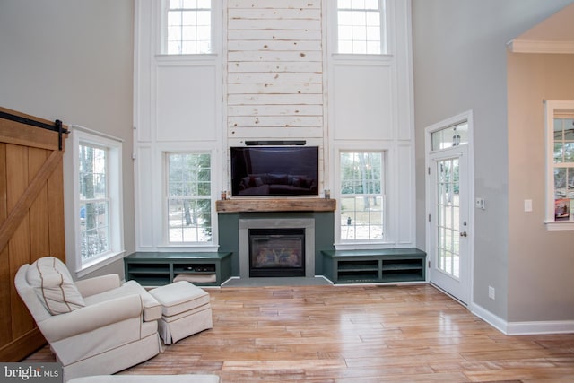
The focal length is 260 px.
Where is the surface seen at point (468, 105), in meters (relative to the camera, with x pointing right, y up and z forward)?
(2.14, 1.01, 3.03)

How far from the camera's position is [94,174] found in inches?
138

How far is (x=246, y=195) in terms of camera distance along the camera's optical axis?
4.11 m

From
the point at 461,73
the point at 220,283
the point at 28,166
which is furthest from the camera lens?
the point at 220,283

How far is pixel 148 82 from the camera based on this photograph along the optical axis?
418 centimetres

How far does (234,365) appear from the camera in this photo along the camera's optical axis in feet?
7.01

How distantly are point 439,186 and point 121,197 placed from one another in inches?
183

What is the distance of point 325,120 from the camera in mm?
4238

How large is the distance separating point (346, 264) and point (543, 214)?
232cm

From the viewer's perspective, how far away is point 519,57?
253 cm

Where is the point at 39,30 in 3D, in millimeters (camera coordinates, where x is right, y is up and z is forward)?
(-2486, 1619, 2580)

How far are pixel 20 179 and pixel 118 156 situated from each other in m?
1.54

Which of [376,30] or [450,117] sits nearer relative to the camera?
[450,117]

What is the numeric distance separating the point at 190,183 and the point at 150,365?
2.72 m

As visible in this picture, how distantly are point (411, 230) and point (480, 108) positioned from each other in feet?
6.95

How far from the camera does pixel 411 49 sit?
430 cm

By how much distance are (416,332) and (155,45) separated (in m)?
5.37

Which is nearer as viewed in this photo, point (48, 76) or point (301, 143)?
point (48, 76)

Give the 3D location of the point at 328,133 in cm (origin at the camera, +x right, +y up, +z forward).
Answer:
(69, 96, 424)

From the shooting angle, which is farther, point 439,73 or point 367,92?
point 367,92

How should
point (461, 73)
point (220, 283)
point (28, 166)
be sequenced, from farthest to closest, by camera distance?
point (220, 283) → point (461, 73) → point (28, 166)

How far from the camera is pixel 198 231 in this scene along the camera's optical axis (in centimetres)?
432

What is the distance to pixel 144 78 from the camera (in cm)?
417
